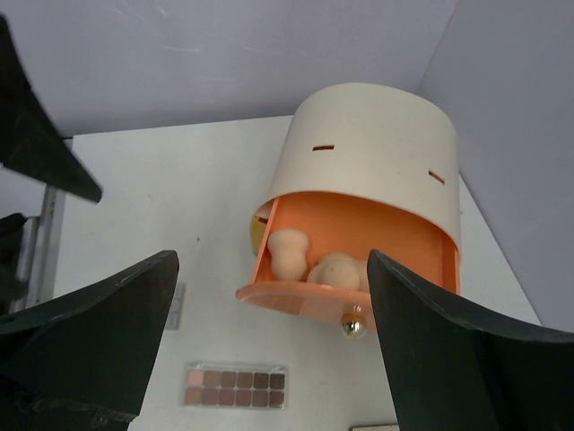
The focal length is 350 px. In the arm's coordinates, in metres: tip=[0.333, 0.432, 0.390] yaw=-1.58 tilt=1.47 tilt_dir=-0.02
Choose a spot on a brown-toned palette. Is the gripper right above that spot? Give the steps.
Brown-toned palette: at (213, 385)
Going straight down, the gripper lands at: (256, 387)
Error right in the picture: about -0.054 m
Error up in the picture: about 0.002 m
Picture right, in the arm's axes = (cos(yaw), sin(yaw)) = (cos(-1.58), sin(-1.58)) = (-0.009, -1.000)
Picture up, in the arm's axes = (-sin(yaw), cos(yaw)) = (1.000, -0.009)
Move = error right * picture right + error up * picture up = -0.054 * (-0.009, -1.000) + 0.002 * (1.000, -0.009) = (0.002, 0.054) m
Target = tip + move = (0.333, 0.432) + (0.002, 0.054) = (0.335, 0.486) m
Length of the move = sqrt(0.002^2 + 0.054^2) = 0.054 m
Lined up (within 0.02 m)? 0.054 >= 0.02, so no
